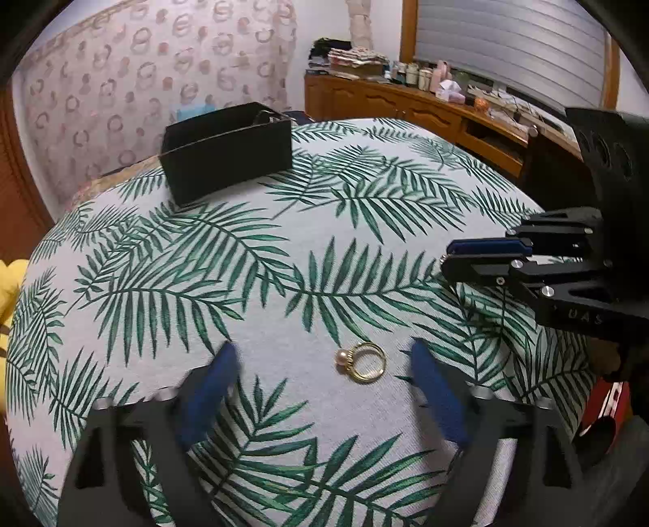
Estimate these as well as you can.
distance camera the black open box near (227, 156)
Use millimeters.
Estimated at 197 mm.
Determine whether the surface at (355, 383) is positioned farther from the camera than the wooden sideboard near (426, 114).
no
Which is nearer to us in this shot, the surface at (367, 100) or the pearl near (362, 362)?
Closer: the pearl near (362, 362)
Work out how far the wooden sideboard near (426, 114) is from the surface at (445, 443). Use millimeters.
approx 1425 mm
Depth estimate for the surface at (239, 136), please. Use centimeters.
It's 18.8 cm away.
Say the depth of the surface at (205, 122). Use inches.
9.8 in.
